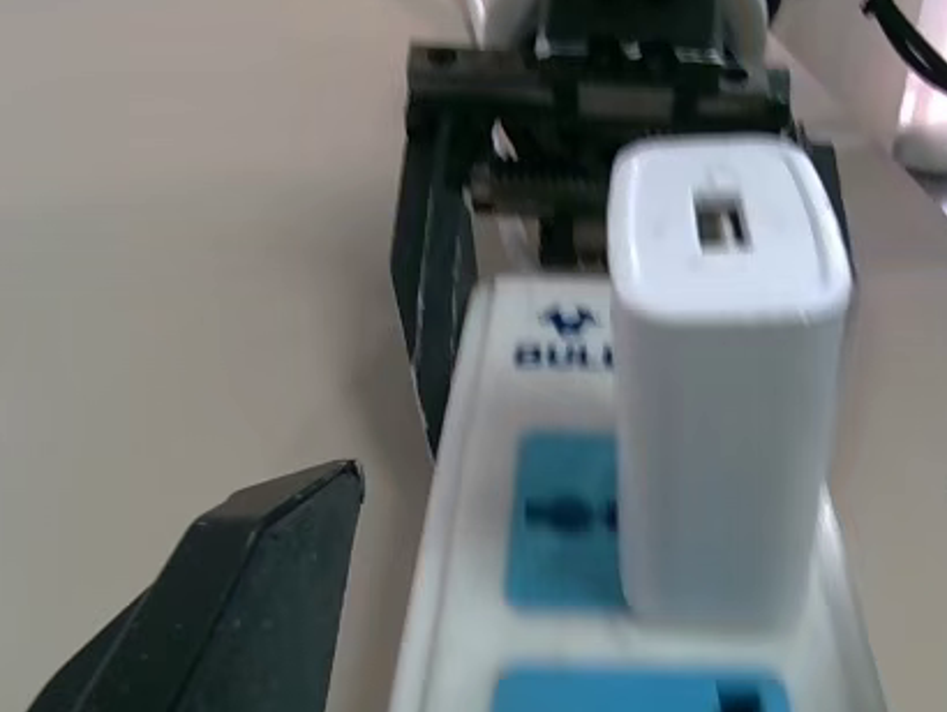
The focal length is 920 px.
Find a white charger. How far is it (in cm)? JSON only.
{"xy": [731, 364], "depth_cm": 9.7}
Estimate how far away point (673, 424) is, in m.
0.102
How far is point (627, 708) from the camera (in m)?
0.110
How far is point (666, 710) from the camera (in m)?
0.109
